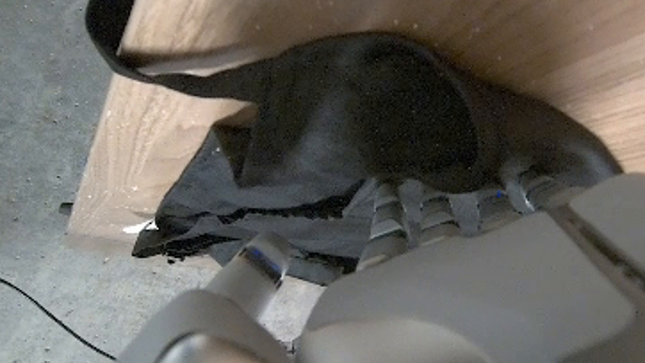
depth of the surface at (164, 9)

Approximately 12.1 cm

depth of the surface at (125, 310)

Approximately 90.4 cm

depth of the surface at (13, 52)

Approximately 88.1 cm

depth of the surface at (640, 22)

Approximately 8.8 cm

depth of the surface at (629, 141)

Approximately 14.4 cm

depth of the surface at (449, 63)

Approximately 11.1 cm

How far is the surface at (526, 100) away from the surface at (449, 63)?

Approximately 3.0 cm

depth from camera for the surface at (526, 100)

Approximately 11.8 cm

